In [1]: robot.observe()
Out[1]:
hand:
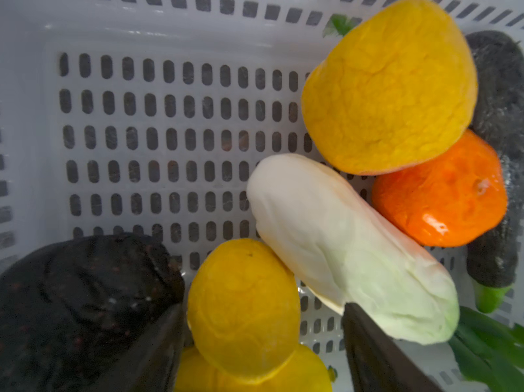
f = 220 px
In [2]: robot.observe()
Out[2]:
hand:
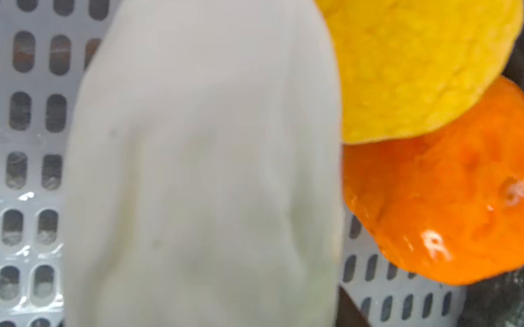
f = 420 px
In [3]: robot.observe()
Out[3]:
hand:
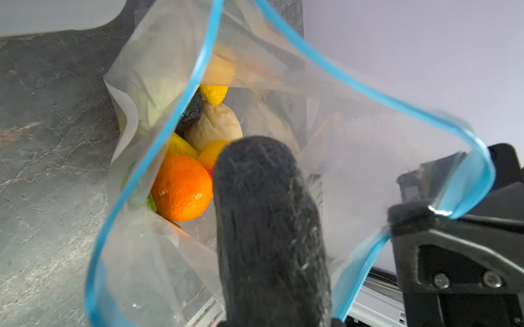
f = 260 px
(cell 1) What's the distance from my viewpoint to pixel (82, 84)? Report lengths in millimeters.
Judging by eye, pixel (82, 84) is 104 mm from the camera.
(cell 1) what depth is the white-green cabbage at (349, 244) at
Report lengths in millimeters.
Along the camera's viewing axis, the white-green cabbage at (349, 244) is 90 mm out.
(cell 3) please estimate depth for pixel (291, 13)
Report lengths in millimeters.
Pixel (291, 13) is at a depth of 540 mm.
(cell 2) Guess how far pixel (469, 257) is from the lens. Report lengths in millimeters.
From the lens, pixel (469, 257) is about 128 mm away.
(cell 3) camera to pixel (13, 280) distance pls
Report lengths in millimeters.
The camera sees pixel (13, 280) at a depth of 221 mm.
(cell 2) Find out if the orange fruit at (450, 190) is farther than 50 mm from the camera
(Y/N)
Y
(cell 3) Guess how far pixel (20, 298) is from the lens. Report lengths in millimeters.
Pixel (20, 298) sits 225 mm from the camera.
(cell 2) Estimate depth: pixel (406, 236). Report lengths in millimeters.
Seen from the camera, pixel (406, 236) lies at a depth of 125 mm.
